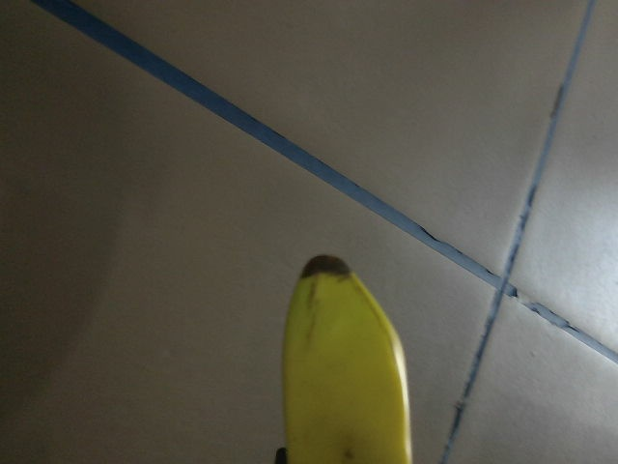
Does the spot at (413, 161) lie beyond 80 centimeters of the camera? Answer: no
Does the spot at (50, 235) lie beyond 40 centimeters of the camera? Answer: no
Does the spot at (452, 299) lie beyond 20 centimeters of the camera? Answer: yes
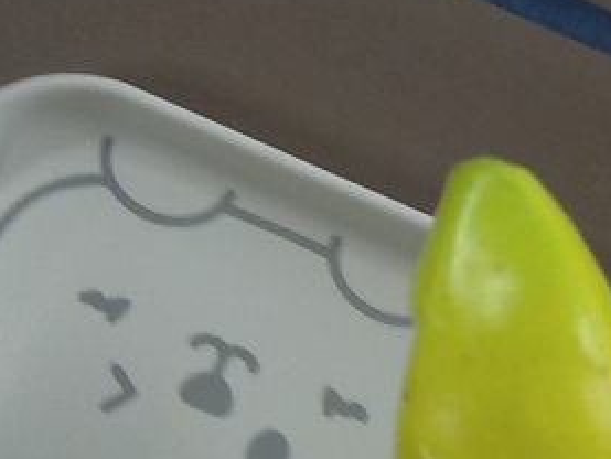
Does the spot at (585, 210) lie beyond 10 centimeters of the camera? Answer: yes
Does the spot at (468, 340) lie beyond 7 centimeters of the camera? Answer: yes
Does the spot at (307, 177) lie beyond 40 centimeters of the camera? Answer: no
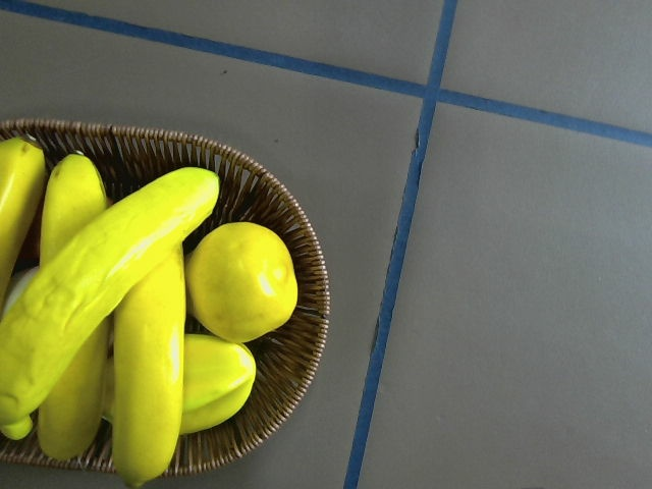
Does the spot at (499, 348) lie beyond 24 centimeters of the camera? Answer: yes
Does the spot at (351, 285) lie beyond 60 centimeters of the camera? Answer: no
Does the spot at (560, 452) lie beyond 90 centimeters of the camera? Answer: no
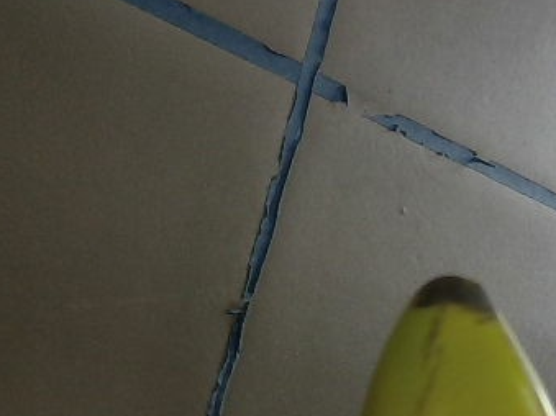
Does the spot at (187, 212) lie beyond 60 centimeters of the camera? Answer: no
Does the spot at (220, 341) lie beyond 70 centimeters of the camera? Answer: no
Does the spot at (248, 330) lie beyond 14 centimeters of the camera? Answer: yes
